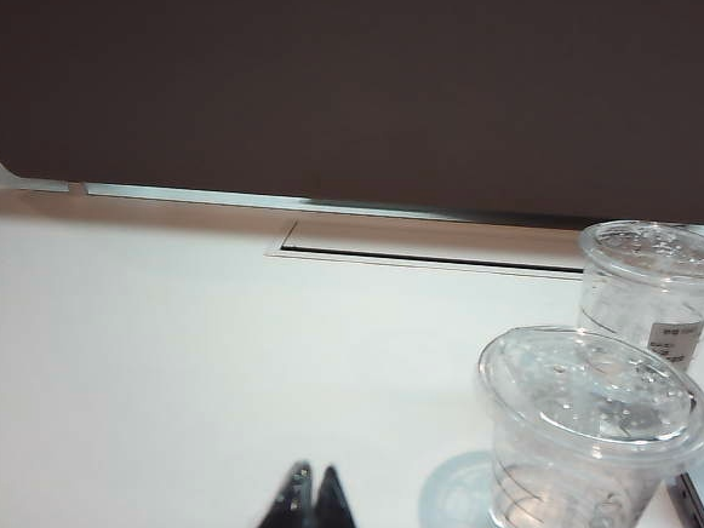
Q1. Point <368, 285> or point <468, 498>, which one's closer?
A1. point <468, 498>

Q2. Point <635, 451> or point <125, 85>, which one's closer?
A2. point <635, 451>

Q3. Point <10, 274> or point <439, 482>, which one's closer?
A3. point <439, 482>

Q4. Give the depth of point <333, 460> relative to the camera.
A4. 341 mm

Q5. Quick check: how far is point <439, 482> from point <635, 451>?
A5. 149 mm

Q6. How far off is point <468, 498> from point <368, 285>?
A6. 279 mm

